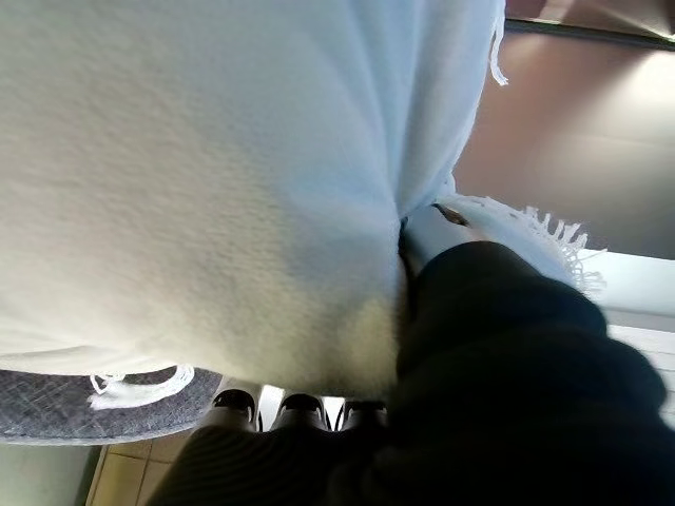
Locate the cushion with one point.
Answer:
(190, 158)

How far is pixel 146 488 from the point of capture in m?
0.909
